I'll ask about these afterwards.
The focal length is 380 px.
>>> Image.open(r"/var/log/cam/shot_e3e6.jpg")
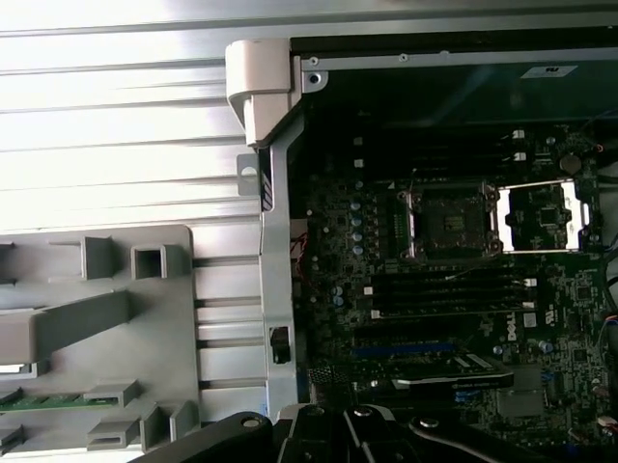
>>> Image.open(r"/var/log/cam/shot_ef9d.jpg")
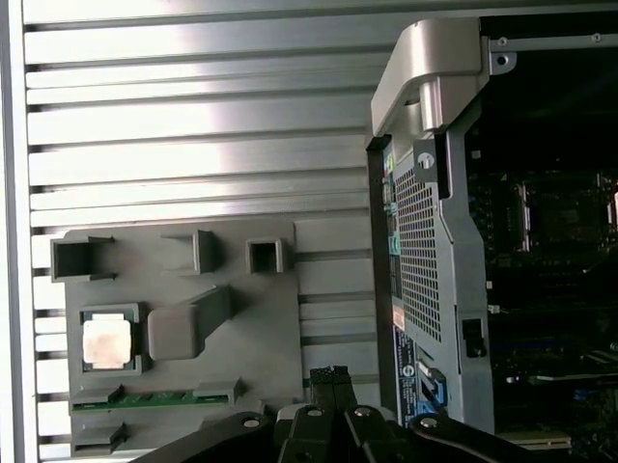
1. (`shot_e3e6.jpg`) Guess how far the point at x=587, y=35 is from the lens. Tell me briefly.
The point at x=587, y=35 sits about 211 mm away.
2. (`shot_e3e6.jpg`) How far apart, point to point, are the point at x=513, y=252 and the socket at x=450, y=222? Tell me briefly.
It comes to 64 mm.
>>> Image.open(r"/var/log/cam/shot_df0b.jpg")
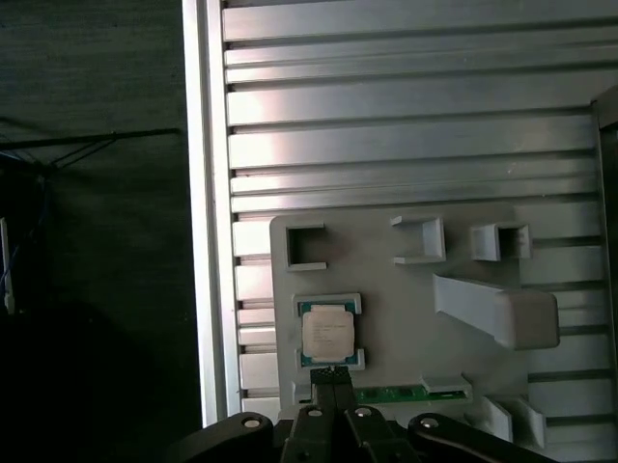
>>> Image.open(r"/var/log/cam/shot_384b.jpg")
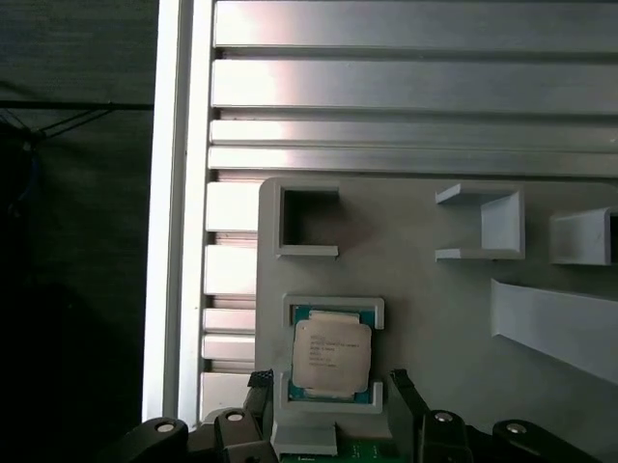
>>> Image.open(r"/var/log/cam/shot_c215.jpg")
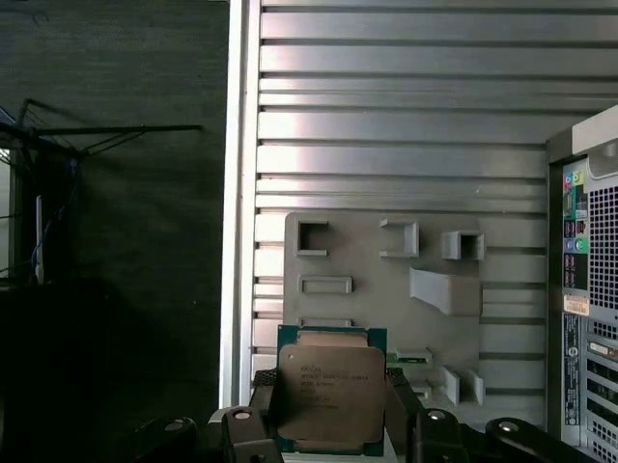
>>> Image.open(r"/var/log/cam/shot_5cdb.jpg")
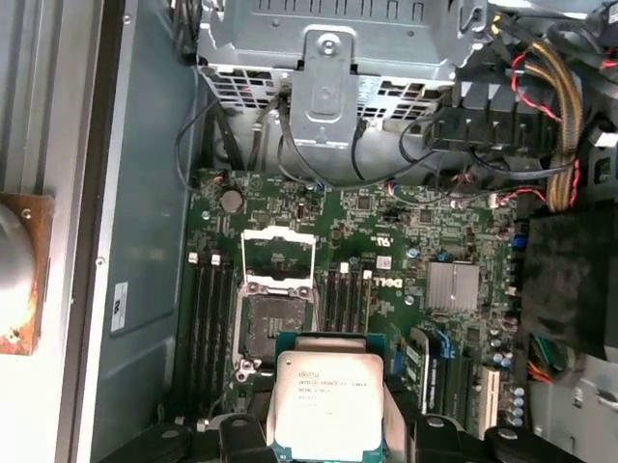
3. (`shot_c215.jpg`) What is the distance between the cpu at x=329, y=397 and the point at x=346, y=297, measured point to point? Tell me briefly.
It comes to 279 mm.
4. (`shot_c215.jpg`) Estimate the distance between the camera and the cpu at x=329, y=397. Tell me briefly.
Maybe 152 mm.
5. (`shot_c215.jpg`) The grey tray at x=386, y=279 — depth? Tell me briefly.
Roughly 428 mm from the viewpoint.
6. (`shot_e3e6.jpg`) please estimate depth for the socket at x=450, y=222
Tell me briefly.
356 mm or so.
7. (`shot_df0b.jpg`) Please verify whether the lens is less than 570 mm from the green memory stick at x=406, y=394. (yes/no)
Yes
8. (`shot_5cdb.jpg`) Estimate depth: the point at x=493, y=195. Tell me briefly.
Around 351 mm.
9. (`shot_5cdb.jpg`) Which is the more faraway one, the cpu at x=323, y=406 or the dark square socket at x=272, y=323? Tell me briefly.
The dark square socket is the farther one.
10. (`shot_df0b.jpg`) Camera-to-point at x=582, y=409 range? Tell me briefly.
335 mm.
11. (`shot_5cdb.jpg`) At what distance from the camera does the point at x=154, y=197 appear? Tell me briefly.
Depth: 285 mm.
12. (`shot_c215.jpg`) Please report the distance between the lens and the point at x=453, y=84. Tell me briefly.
The camera is 440 mm from the point at x=453, y=84.
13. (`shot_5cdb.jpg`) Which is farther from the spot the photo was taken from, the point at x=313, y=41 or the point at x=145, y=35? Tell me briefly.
The point at x=313, y=41 sits farther back.
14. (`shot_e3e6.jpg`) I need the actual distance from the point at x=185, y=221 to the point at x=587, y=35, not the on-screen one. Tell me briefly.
336 mm
